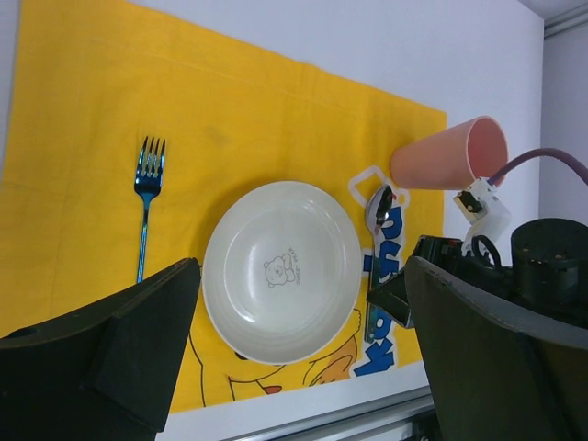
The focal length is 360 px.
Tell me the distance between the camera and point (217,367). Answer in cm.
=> 37.4 cm.
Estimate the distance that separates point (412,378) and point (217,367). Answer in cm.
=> 31.3 cm.
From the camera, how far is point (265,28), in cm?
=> 40.6 cm.
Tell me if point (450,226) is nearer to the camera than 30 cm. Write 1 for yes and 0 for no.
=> 0
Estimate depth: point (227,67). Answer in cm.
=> 38.0 cm.
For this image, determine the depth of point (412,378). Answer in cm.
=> 53.4 cm.
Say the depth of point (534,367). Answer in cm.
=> 6.6 cm.
